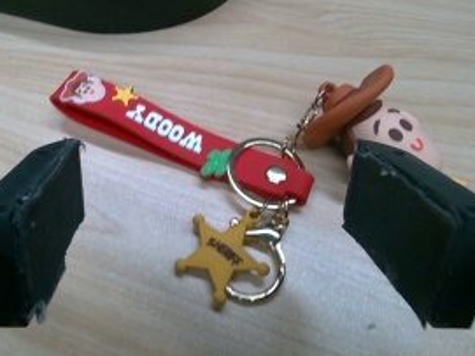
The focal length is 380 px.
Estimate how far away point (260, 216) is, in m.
0.132
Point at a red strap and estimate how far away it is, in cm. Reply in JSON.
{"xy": [100, 104], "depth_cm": 15.3}
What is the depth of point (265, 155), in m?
0.147
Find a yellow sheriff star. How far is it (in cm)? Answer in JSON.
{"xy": [221, 256], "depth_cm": 12.3}
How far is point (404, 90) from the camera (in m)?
0.176
